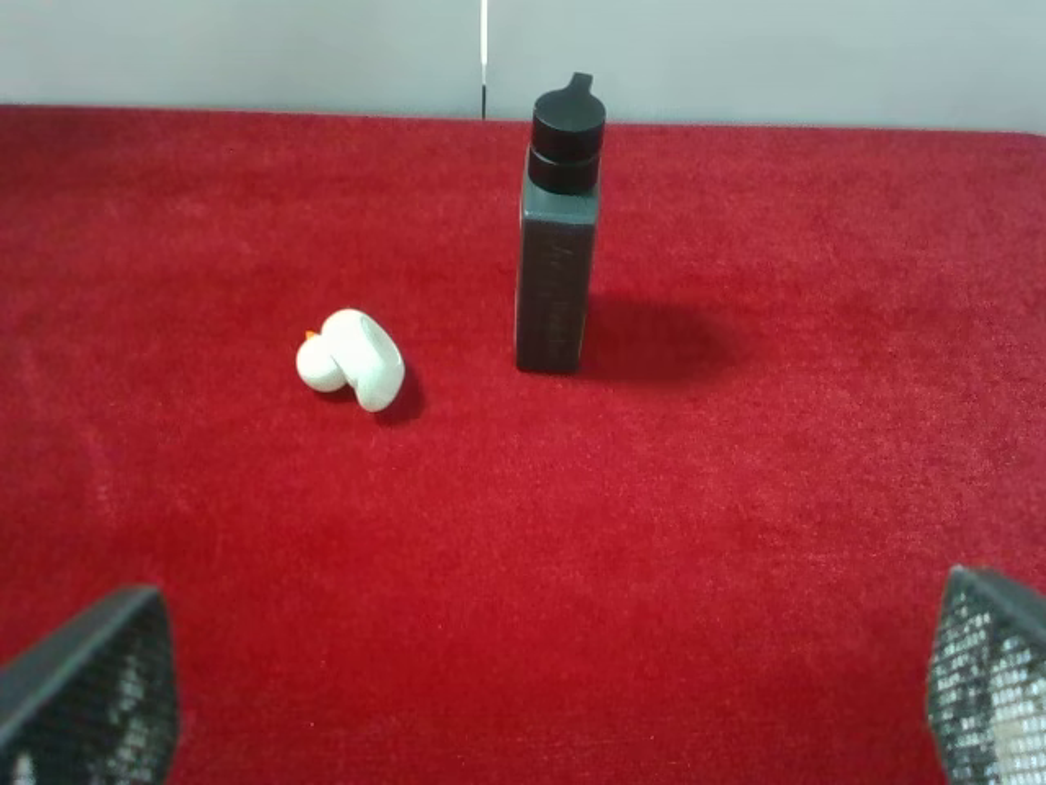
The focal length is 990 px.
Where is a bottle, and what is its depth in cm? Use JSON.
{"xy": [561, 179], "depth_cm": 44.4}
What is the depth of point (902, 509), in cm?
47.1
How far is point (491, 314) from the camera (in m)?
0.54
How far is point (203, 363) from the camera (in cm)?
50.8
